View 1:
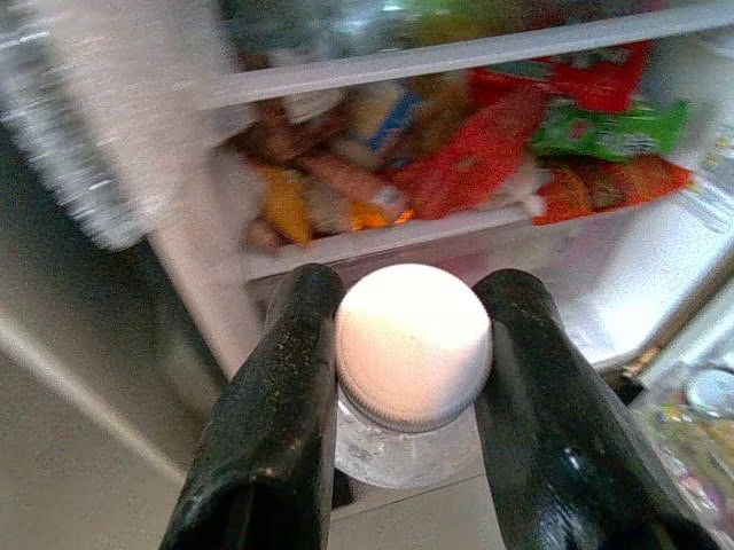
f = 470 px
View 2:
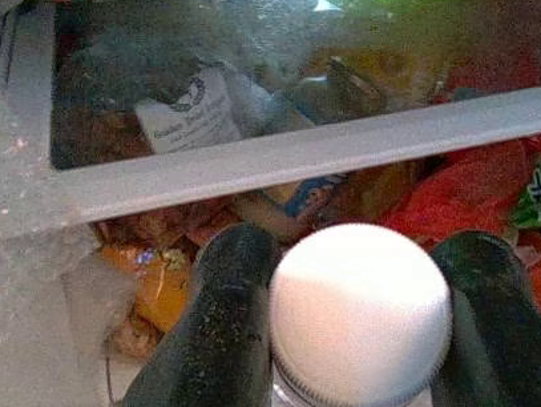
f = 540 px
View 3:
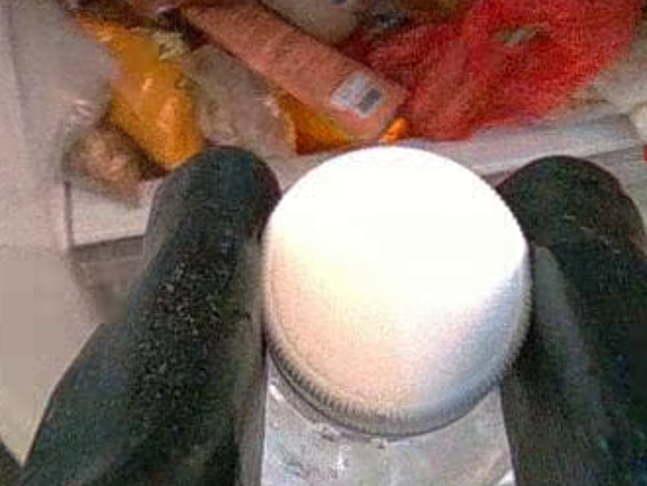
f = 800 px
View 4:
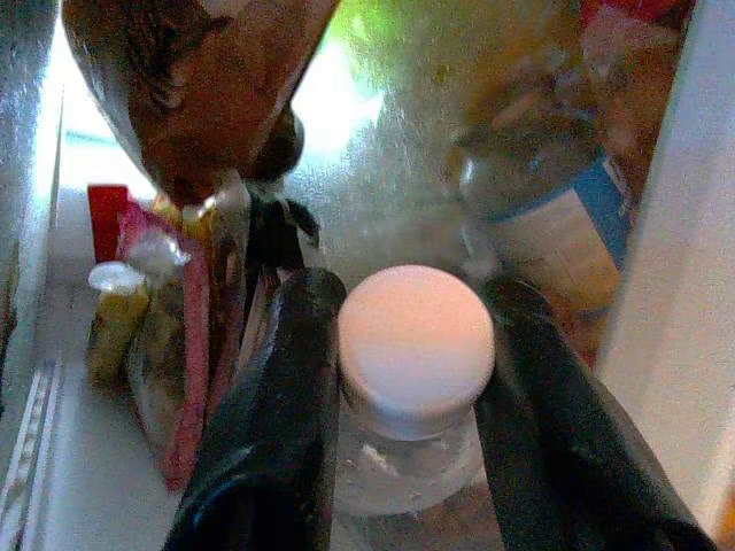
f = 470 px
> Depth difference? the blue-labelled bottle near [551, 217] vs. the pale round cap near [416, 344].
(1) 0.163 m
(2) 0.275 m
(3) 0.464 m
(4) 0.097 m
1
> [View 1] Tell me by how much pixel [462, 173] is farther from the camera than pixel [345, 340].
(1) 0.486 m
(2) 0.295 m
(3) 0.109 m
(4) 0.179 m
1
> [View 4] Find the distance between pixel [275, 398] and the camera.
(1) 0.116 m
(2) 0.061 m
2
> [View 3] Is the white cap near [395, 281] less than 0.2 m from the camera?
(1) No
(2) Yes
2
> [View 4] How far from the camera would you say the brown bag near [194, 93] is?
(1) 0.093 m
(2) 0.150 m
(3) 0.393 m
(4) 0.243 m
4
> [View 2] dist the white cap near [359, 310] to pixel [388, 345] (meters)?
0.007 m
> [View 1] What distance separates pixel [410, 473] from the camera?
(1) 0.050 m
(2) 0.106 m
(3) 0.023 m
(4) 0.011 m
2
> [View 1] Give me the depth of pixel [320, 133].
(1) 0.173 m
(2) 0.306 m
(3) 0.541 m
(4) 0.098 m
3
